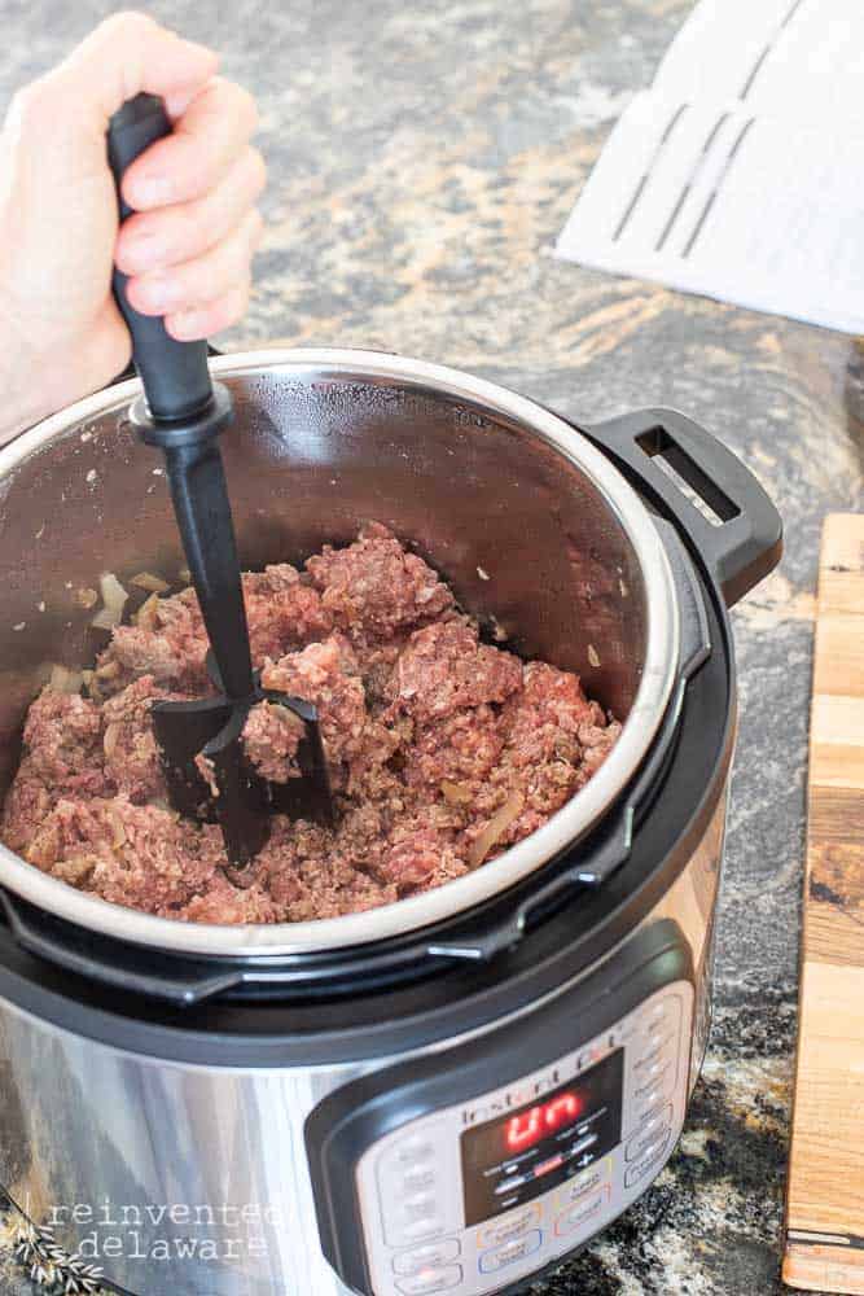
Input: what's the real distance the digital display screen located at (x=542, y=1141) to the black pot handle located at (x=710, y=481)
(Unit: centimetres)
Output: Approximately 24.9 centimetres
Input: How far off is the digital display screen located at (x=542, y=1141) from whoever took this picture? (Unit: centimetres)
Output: Approximately 63.8 centimetres
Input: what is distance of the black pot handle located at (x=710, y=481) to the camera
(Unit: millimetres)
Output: Approximately 762 millimetres
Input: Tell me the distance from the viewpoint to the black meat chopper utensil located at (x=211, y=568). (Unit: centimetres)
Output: Approximately 68.6 centimetres
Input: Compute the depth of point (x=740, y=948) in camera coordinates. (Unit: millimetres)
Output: Approximately 804 millimetres
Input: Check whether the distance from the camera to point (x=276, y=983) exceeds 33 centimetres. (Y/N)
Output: Y
